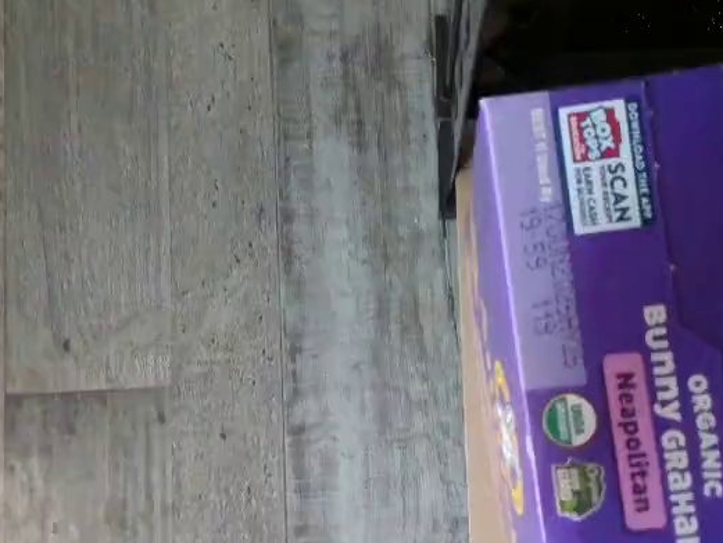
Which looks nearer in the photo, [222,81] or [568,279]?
[568,279]

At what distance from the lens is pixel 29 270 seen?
443 mm

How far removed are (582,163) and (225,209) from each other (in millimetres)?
305

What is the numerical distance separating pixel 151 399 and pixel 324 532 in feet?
0.362

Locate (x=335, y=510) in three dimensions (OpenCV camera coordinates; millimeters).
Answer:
(-13, 120, 420)

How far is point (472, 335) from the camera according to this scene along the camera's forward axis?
339mm

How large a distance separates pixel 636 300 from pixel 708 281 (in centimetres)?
1.4

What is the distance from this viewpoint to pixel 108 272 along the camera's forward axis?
44.0 cm

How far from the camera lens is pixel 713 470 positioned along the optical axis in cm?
14.9

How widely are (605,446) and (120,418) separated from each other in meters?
0.328

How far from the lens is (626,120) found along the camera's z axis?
15.7 cm

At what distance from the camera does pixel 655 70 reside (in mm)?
305

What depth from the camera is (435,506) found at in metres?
0.418

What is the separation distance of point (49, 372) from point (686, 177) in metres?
0.363

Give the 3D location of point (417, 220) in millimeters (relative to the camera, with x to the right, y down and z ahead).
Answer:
(29, -27, 436)

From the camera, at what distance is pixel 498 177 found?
0.160 meters

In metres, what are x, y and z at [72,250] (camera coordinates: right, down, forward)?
(-0.149, -0.011, 0.443)

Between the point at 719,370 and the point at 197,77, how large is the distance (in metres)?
0.356

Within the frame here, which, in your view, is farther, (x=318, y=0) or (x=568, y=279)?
(x=318, y=0)

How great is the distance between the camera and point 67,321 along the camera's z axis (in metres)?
0.439

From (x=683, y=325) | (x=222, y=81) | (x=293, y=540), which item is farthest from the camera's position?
(x=222, y=81)

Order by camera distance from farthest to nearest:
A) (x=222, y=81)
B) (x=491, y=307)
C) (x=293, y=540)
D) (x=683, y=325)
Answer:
(x=222, y=81), (x=293, y=540), (x=491, y=307), (x=683, y=325)

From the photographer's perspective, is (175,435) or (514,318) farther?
(175,435)
